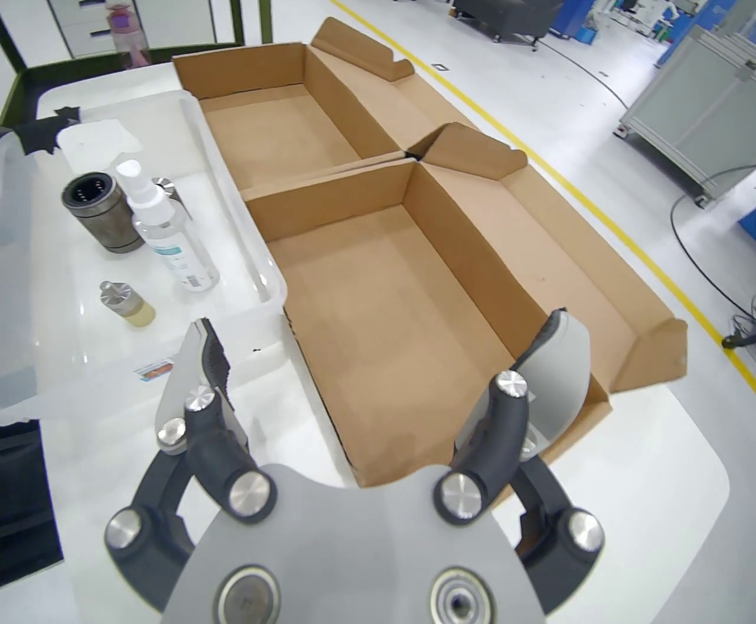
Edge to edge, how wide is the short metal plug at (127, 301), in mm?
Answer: 26 mm
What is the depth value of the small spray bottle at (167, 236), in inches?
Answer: 8.9 in
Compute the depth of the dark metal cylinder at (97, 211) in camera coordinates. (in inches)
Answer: 10.2 in
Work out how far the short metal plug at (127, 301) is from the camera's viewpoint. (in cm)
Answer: 24.5 cm
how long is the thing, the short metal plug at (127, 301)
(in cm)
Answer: 5.5 cm
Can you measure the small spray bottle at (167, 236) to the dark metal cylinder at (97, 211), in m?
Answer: 0.110 m
